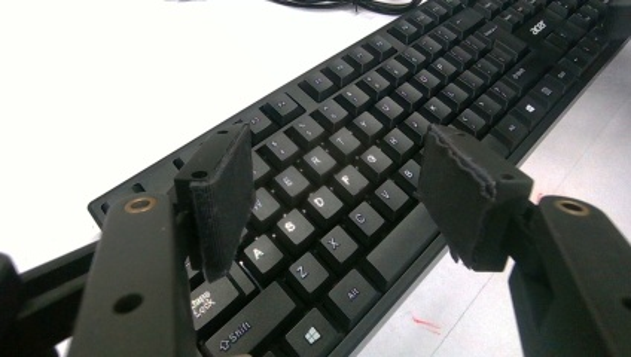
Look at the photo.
Looking through the camera, the surface at (329,323) is about 13.1 cm away.
The surface at (18,150) and the surface at (398,106) are 21.7 cm apart.
The surface at (582,150) appears at a camera distance of 21.1 cm.
The image puts the surface at (18,150) at a depth of 17.8 cm.
